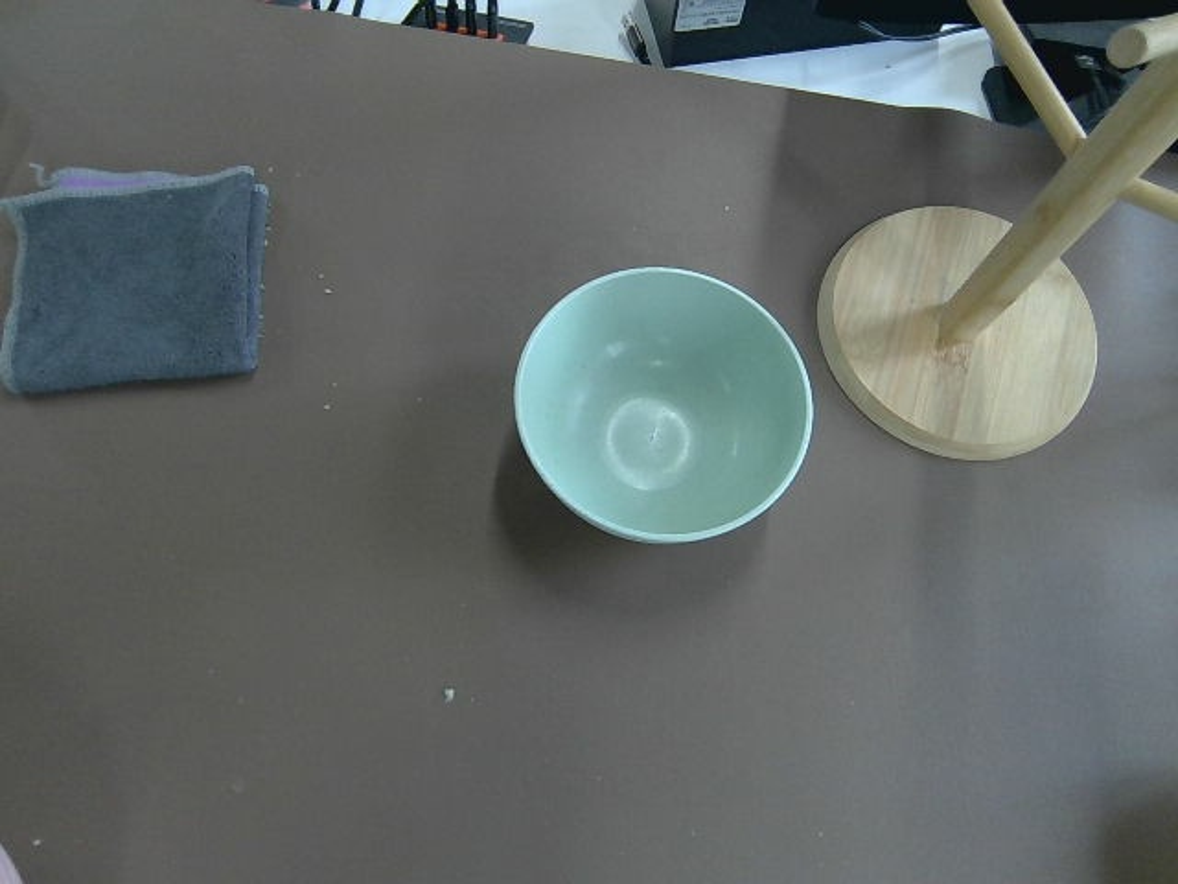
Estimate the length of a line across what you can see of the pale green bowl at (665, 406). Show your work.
Actual size: about 13.2 cm
Opposite edges: (560, 301), (765, 507)
Size in pixels = sqrt((765 - 560)^2 + (507 - 301)^2) = 291 px
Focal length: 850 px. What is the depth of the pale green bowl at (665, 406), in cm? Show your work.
Depth = focal length * actual size / size in pixels = 850 * 13.2 / 291 = 38.6 cm
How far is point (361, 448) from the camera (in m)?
0.425
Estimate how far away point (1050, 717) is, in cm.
39.4
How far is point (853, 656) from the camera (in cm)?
40.0
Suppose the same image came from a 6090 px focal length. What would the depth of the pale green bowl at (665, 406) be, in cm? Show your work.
Depth = focal length * actual size / size in pixels = 6090 * 13.2 / 291 = 276.2 cm
